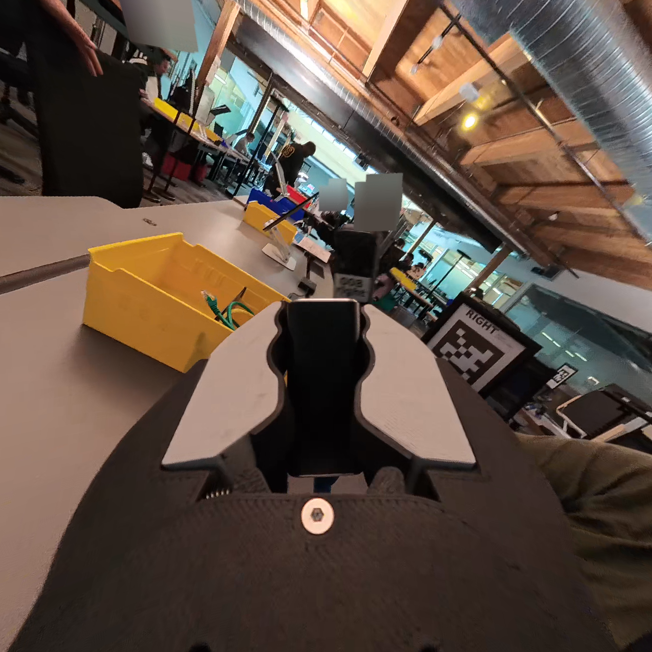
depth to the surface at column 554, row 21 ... 1.68 metres
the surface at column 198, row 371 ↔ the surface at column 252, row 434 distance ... 0.03 metres
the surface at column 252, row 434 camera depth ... 0.07 metres
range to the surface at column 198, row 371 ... 0.09 metres
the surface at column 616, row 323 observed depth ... 4.95 metres
